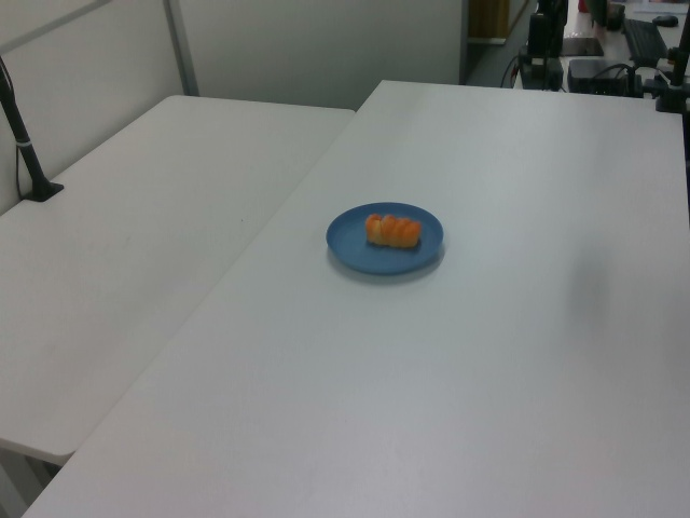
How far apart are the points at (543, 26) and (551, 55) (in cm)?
14.3
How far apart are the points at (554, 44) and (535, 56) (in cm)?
11.7
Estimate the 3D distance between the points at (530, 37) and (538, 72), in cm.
6.4
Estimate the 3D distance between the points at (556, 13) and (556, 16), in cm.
0.5
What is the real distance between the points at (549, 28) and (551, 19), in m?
0.016
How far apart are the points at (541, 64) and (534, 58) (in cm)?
1.4
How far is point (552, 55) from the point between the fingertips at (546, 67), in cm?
4.4
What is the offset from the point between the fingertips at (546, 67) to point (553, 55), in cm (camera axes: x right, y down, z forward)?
2.1, -2.7, 2.7
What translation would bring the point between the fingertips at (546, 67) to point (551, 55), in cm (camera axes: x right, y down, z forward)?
1.8, -2.8, 2.9
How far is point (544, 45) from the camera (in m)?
0.971
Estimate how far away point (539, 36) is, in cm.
96.6
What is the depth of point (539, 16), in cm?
95.6
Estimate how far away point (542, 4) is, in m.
0.970
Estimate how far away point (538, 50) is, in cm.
97.9
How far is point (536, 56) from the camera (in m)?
0.986
